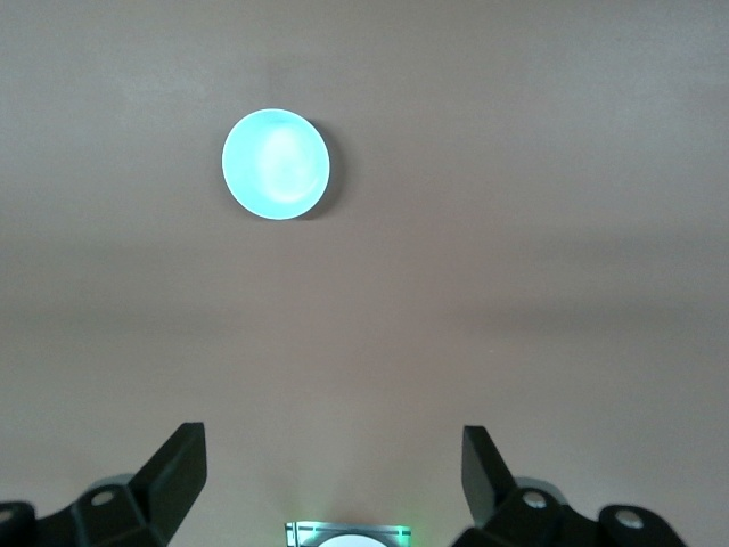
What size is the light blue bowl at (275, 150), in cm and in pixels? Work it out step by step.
Real size ≈ 12.2 cm
Opposite edges: (276, 109), (276, 219)
Apparent size = 219 - 109 = 110 px
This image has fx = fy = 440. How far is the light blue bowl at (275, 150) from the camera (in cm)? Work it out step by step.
Distance = focal length × real size / apparent size = 440 × 12.2 / 110 = 48.8 cm
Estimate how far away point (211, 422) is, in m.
0.640
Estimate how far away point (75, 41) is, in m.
0.500
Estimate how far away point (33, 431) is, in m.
0.663
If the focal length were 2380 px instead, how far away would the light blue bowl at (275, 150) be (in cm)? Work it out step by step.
Distance = focal length × real size / apparent size = 2380 × 12.2 / 110 = 264.0 cm
